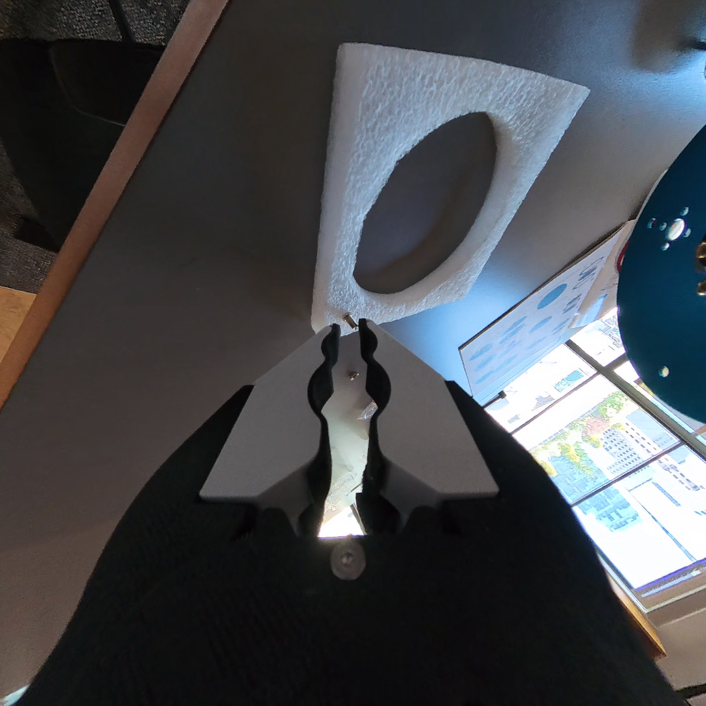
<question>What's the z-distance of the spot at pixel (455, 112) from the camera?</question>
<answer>Approximately 108 millimeters</answer>
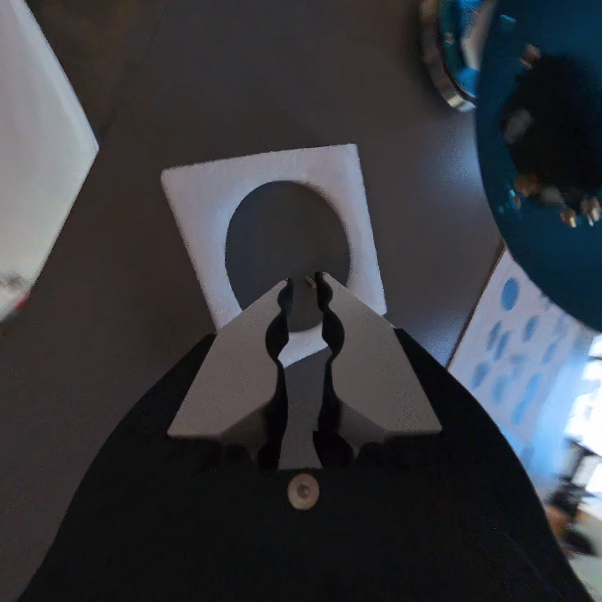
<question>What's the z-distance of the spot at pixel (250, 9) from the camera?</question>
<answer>Approximately 147 millimeters</answer>
